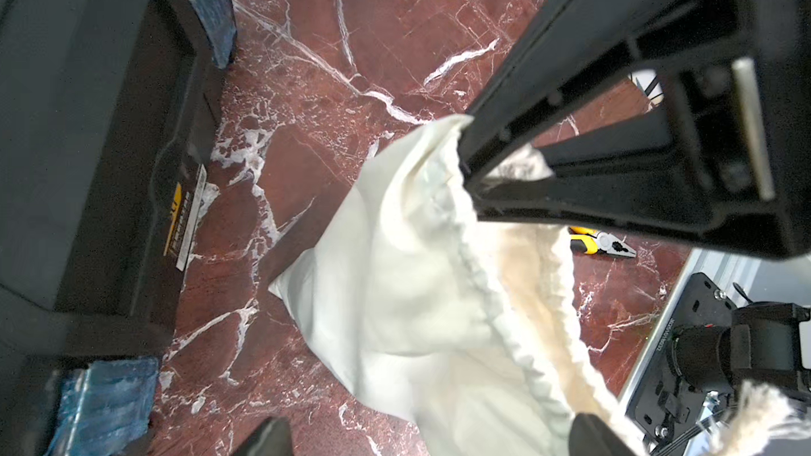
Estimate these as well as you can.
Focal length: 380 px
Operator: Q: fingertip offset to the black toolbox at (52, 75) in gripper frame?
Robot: Left by 17.7 cm, up by 6.2 cm, forward by 12.5 cm
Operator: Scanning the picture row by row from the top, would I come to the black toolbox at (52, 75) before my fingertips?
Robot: Yes
